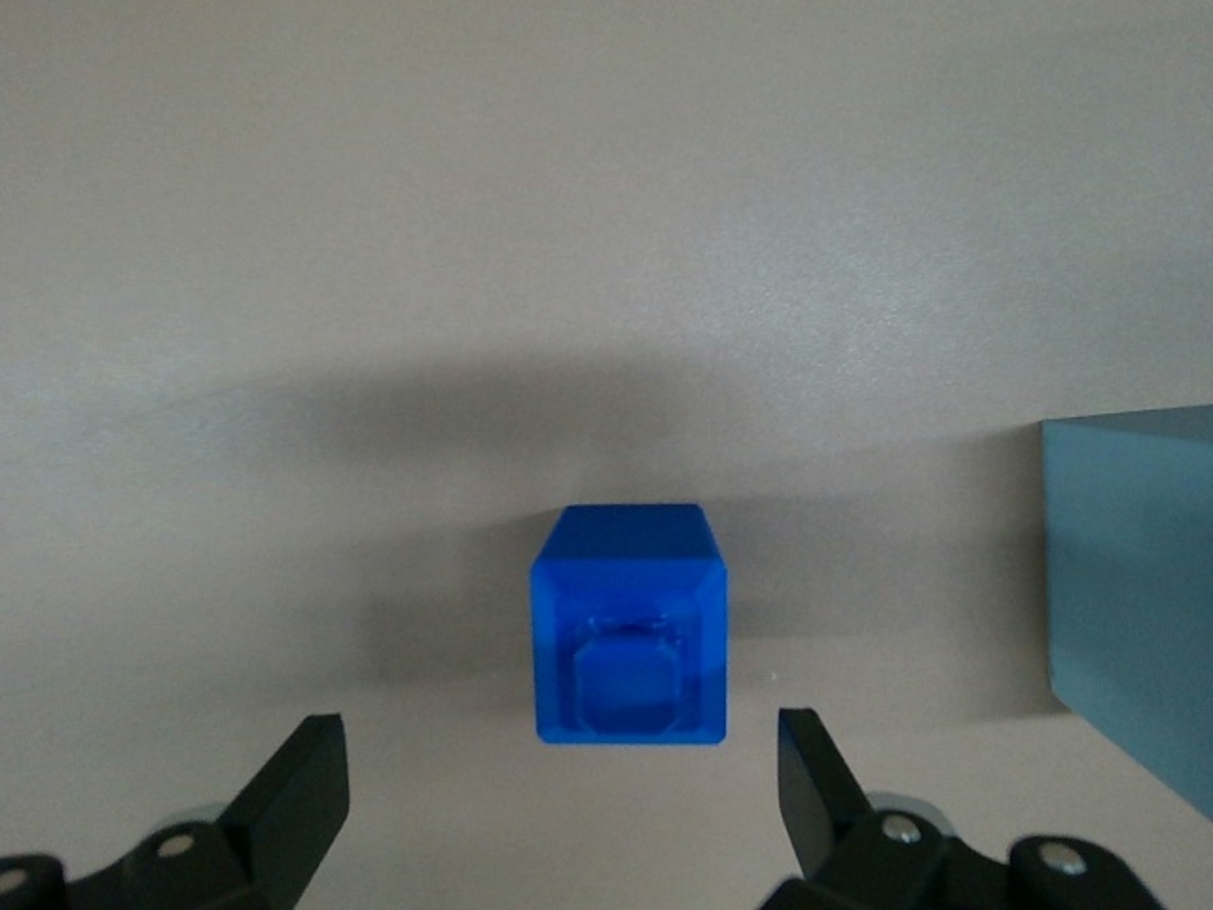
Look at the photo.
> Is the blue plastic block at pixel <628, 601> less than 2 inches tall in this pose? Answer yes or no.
No.
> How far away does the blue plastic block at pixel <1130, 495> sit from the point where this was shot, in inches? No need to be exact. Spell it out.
Seven inches.
